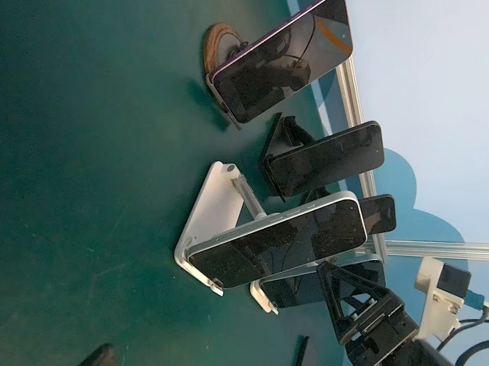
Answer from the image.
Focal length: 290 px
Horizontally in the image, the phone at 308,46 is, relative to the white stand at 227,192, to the right.
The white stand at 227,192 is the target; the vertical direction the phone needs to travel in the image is down.
